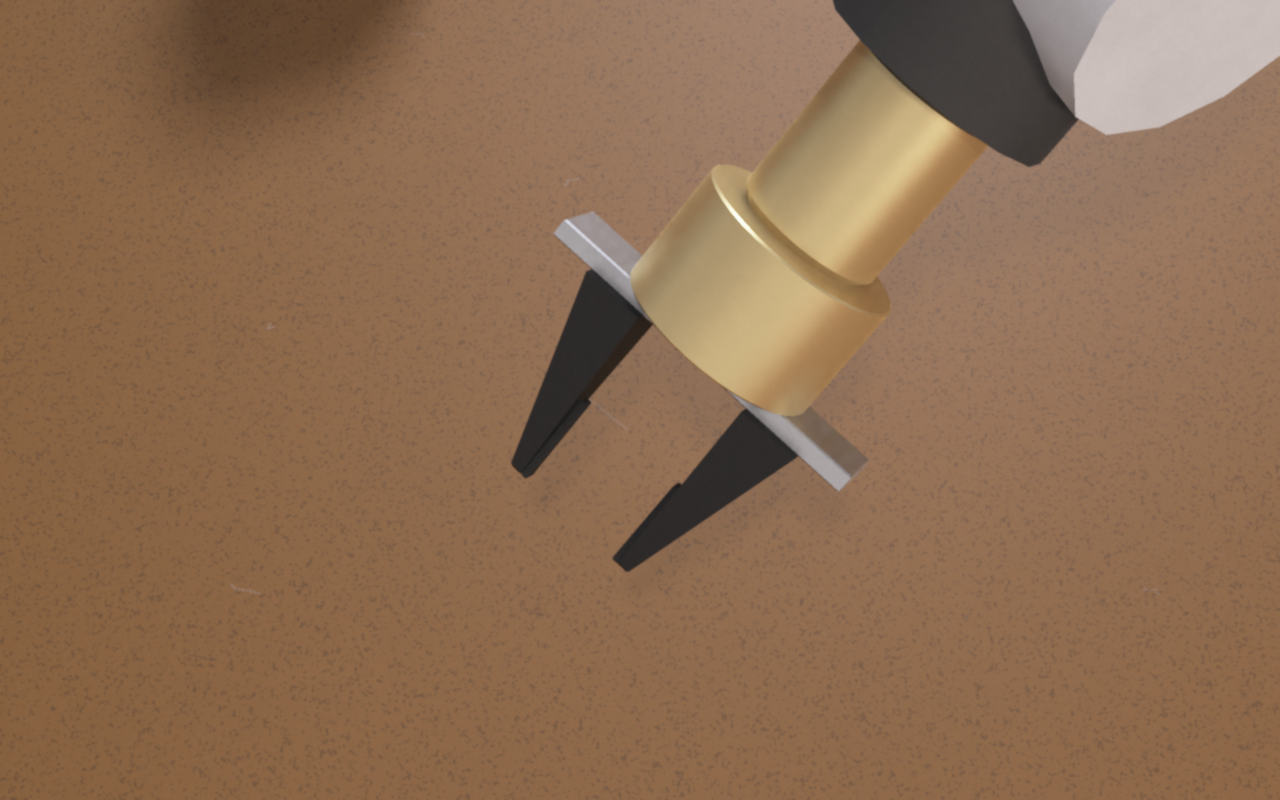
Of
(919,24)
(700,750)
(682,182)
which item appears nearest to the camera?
(919,24)

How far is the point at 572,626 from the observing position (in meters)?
0.79

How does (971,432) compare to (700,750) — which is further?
(971,432)

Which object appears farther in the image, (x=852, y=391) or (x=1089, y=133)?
(x=1089, y=133)

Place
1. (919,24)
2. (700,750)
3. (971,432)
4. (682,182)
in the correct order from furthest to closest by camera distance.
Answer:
1. (682,182)
2. (971,432)
3. (700,750)
4. (919,24)

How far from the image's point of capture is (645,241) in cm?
86.8

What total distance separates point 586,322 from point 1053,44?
15.5 cm

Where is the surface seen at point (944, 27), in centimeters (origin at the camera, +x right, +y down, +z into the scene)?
(7.5, -9.1, 53.0)

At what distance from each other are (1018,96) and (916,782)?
1.003ft

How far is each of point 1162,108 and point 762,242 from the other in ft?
0.35

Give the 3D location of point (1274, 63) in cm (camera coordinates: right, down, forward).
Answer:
(26.6, -14.1, 90.6)

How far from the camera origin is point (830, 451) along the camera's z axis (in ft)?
1.93

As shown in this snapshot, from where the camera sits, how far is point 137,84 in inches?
35.77

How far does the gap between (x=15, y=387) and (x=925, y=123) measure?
43.2 cm

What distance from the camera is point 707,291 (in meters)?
0.57

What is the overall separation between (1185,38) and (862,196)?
0.09 meters

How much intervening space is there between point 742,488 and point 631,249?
0.08 metres

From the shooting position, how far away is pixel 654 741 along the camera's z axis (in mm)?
767

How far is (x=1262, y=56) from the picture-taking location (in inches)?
21.91

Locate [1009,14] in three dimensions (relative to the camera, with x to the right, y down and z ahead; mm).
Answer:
(90, -94, 526)

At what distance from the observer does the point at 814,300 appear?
562 mm

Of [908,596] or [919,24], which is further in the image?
[908,596]

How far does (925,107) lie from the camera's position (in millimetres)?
549
